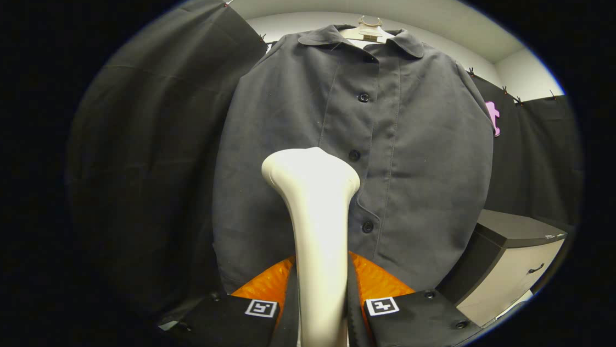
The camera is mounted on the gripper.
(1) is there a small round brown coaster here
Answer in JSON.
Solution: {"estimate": false}
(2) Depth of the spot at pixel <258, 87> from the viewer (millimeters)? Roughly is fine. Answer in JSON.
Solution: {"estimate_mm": 255}
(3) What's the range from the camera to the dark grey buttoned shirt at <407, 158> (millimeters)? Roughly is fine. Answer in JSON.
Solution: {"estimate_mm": 218}
